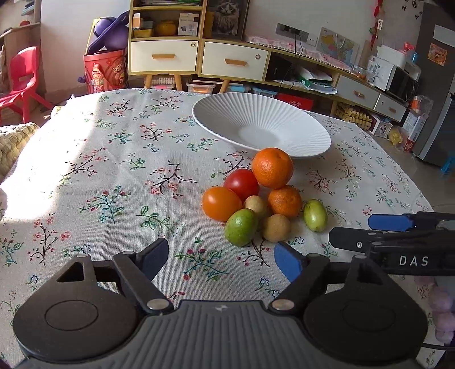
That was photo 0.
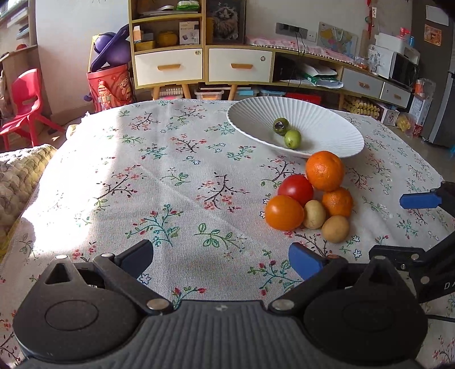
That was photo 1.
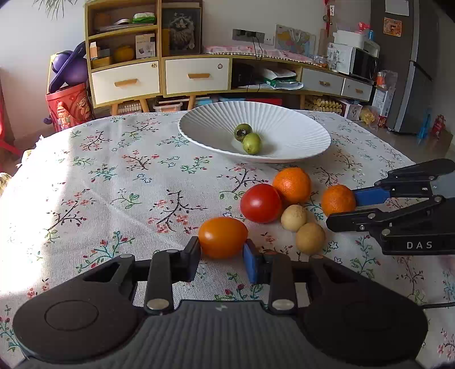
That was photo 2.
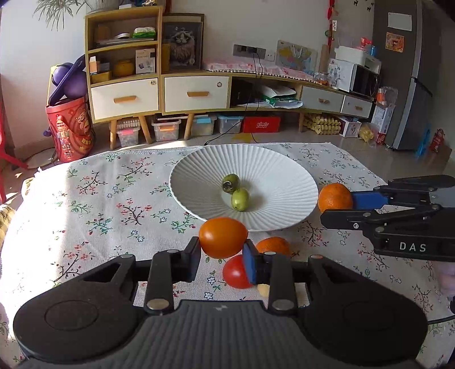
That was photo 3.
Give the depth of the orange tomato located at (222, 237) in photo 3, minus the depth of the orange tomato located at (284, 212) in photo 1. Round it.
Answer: -4 cm
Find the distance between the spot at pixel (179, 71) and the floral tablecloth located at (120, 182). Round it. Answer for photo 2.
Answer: approximately 99 cm
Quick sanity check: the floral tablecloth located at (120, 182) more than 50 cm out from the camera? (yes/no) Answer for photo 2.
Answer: no
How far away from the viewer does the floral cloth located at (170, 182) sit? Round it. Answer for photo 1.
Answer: approximately 23 cm
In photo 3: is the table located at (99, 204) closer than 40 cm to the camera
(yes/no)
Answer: yes
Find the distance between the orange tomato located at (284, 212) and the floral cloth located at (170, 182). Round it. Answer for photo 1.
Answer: approximately 13 cm
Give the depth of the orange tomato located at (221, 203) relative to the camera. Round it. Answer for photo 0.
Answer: approximately 19 cm
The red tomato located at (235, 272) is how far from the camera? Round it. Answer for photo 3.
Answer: approximately 19 cm
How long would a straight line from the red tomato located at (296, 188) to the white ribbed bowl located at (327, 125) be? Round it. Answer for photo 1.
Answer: approximately 20 cm
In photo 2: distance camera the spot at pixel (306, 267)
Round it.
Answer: approximately 9 cm
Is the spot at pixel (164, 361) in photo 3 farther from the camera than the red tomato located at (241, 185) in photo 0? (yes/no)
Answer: no
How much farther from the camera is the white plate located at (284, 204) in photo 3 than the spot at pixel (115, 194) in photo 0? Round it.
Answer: 8 cm
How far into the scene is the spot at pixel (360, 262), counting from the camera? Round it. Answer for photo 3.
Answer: approximately 23 cm
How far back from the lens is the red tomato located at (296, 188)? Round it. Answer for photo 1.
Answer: approximately 20 cm
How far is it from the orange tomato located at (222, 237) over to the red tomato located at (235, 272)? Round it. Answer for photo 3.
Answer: approximately 7 cm
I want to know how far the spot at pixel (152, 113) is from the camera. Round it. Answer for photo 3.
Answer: approximately 105 cm
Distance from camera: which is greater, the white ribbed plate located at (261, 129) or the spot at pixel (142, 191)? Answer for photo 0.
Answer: the white ribbed plate located at (261, 129)
